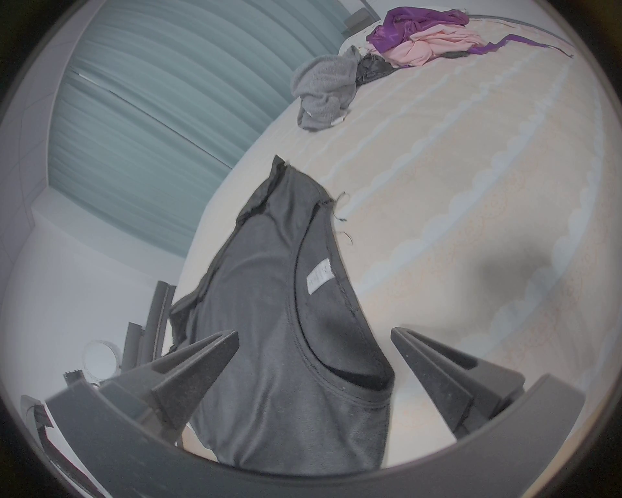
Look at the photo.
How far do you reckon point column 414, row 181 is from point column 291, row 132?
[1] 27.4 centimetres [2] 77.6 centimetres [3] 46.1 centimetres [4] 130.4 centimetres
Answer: [3] 46.1 centimetres
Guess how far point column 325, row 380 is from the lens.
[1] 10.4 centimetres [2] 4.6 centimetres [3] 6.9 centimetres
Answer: [1] 10.4 centimetres
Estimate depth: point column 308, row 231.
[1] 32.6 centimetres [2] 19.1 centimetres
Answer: [2] 19.1 centimetres
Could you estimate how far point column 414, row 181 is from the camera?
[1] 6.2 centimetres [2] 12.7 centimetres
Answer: [2] 12.7 centimetres
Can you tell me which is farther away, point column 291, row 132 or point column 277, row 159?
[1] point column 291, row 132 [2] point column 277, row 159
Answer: [1] point column 291, row 132
